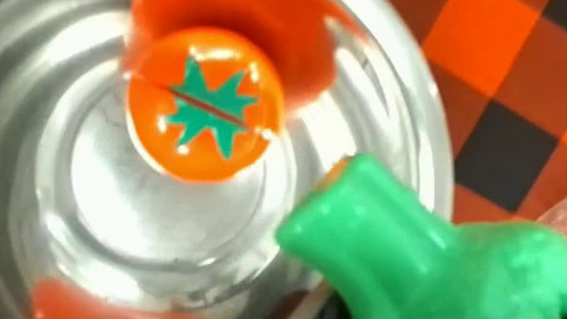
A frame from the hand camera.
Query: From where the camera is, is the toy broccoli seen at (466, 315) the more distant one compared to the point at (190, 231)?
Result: no
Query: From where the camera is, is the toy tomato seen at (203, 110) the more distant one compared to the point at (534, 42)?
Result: no
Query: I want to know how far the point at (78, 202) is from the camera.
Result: ~29.2 cm
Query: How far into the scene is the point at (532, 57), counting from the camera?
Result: ~32.0 cm
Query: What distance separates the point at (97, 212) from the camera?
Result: ~29.4 cm
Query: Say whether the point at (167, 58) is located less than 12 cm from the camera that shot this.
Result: no
